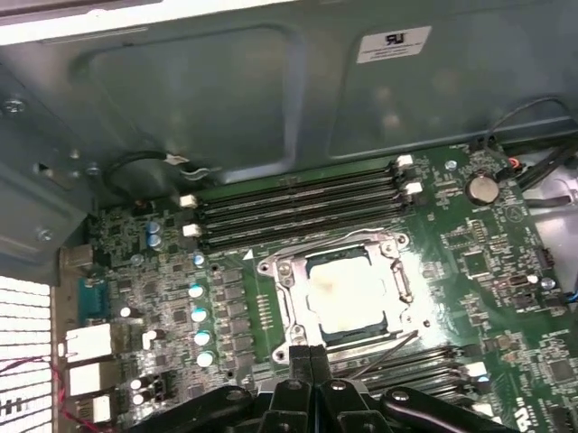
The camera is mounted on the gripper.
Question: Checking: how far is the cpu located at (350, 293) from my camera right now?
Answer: 0.22 m

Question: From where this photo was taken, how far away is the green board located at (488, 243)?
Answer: 0.24 m

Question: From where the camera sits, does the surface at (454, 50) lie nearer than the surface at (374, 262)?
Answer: yes

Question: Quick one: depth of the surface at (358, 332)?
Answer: 0.22 m

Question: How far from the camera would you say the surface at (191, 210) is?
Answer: 0.23 m

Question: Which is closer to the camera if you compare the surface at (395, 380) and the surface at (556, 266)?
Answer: the surface at (395, 380)

